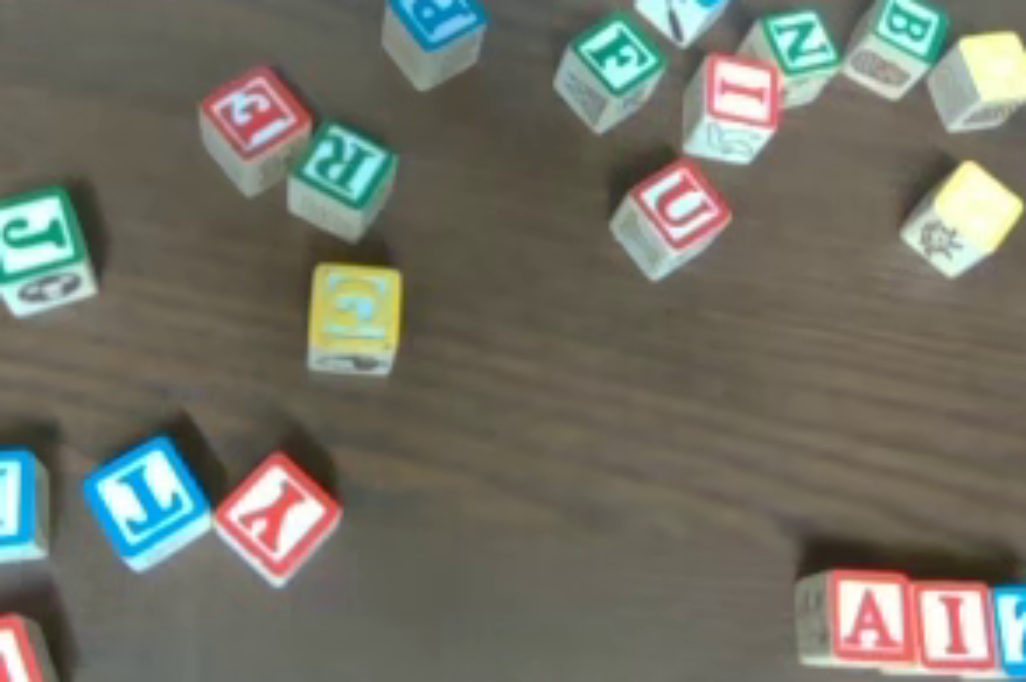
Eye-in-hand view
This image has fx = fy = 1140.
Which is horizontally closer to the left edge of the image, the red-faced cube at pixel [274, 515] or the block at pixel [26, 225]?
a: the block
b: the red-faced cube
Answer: a: the block
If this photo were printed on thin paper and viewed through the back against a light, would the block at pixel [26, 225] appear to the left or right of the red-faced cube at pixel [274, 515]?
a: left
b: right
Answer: b: right
